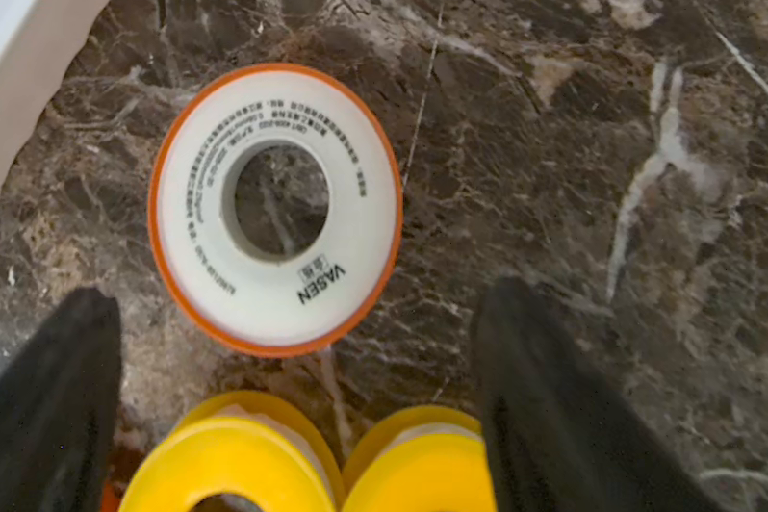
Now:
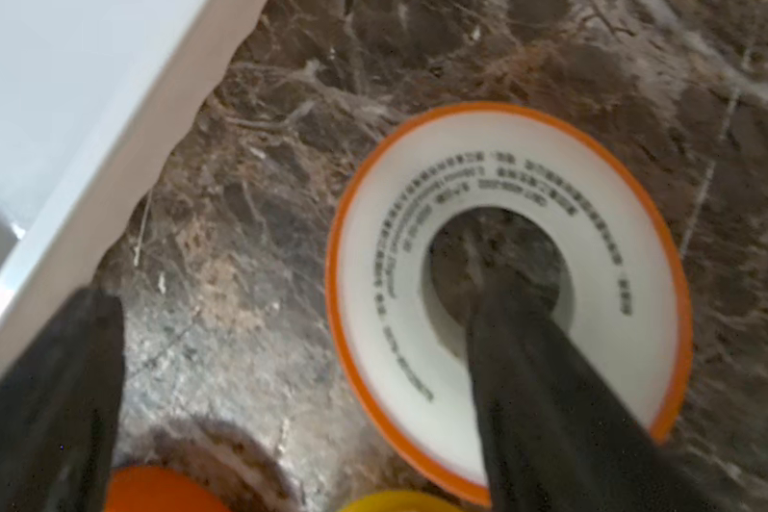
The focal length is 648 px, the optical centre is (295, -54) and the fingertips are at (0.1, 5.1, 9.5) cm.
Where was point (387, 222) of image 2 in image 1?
[194, 167]
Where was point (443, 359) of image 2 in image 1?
[241, 260]
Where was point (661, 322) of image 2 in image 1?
[386, 198]
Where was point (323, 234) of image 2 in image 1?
[148, 196]
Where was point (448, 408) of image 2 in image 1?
[247, 296]
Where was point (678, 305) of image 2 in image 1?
[395, 184]
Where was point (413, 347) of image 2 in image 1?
[218, 257]
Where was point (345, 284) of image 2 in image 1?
[164, 221]
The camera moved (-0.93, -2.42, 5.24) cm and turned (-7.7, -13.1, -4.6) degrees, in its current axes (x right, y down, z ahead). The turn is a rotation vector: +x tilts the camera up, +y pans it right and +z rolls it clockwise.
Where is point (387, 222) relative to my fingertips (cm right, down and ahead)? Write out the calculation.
Match in image 1: (194, 167)
Lens distortion: small
Corrected for the turn = (194, 167) rotated by (7.7, 13.1, 4.6) degrees = (331, 69)
Shift in y = 69 − 222 = -153 px
Pixels from centre = 69 − (-54) = 123 px
Depth = (focal length × move down − pixels from centre × move ahead) ÷ shift = (648 × (-2.42) − 123 × 5.24) ÷ (-153) = (-1568.16 − 644.52) ÷ (-153) = -2212.68 ÷ (-153) = 14.5 cm
Right of the camera ≈ 2.1 cm
Down from the camera ≈ 5.8 cm
From the fingertips = (right, down, depth) − fingertips = (2.1, 5.8, 14.5) − (0.1, 5.1, 9.5) = (2.0, 0.7, 5.0) cm
Is that point where the fingertips would close? no
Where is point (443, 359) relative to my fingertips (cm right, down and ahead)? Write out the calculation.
Match in image 1: (241, 260)
Lens distortion: small
Corrected for the turn = (241, 260) rotated by (7.7, 13.1, 4.6) degrees = (368, 160)
Shift in y = 160 − 359 = -199 px
Pixels from centre = 160 − (-54) = 214 px
Depth = (focal length × move down − pixels from centre × move ahead) ÷ shift = (648 × (-2.42) − 214 × 5.24) ÷ (-199) = (-1568.16 − 1121.36) ÷ (-199) = -2689.52 ÷ (-199) = 13.5 cm
Right of the camera ≈ 3.1 cm
Down from the camera ≈ 8.0 cm
From the fingertips = (right, down, depth) − fingertips = (3.1, 8.0, 13.5) − (0.1, 5.1, 9.5) = (3.0, 2.9, 4.0) cm
Is that point where the fingertips would close? no
